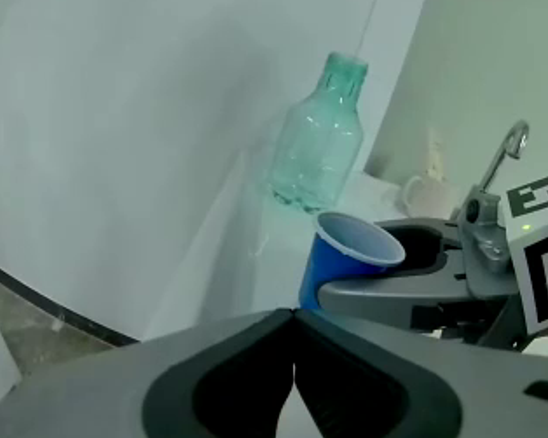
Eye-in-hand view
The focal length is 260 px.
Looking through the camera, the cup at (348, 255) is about 0.165 m away.
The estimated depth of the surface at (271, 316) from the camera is 0.103 m.
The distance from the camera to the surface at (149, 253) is 0.658 m.
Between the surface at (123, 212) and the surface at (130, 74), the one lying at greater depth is the surface at (123, 212).
